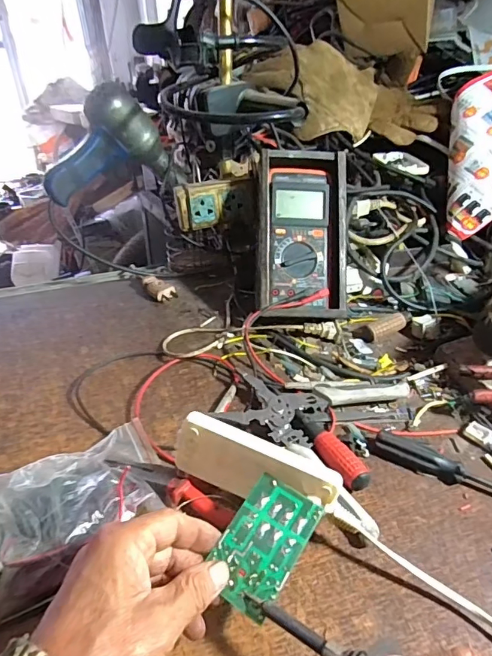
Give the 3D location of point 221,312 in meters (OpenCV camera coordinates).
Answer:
(-0.032, -0.020, 0.606)

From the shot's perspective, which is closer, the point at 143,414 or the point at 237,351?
the point at 143,414

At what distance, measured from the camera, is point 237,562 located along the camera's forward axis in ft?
1.01

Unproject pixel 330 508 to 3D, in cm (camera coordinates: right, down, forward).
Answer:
(6.1, 13.2, 33.8)

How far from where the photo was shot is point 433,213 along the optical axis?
67.8 cm

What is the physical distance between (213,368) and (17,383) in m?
0.21

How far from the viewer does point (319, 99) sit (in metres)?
0.70

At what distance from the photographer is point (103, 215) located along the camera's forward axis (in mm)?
1959

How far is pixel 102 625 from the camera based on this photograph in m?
0.23

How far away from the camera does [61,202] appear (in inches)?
21.87

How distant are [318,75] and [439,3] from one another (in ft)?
1.34

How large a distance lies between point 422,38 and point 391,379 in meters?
0.64

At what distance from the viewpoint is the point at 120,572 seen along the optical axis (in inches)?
9.87

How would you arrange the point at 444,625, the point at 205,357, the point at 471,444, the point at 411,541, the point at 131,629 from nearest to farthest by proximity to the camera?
the point at 131,629, the point at 444,625, the point at 411,541, the point at 471,444, the point at 205,357

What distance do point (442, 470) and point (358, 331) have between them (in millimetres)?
219

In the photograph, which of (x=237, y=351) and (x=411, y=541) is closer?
(x=411, y=541)

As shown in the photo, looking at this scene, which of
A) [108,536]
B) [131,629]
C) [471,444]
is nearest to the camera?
[131,629]

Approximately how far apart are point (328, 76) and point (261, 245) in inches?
14.17

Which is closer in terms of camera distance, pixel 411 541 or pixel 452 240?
pixel 411 541

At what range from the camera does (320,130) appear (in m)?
0.70

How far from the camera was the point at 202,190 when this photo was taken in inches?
23.36

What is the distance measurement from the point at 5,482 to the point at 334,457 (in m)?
0.26

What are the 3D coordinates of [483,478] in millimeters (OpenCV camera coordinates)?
(207, 131, 405)
